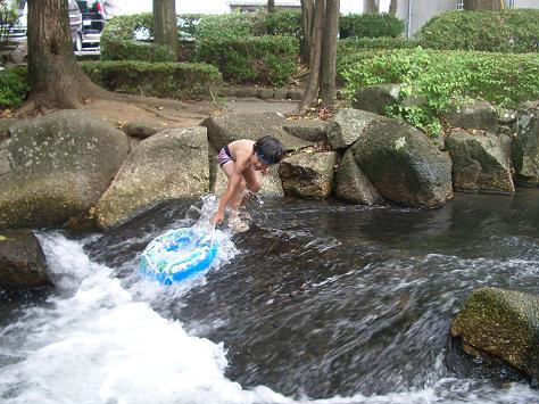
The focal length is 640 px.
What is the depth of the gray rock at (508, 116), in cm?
941.4
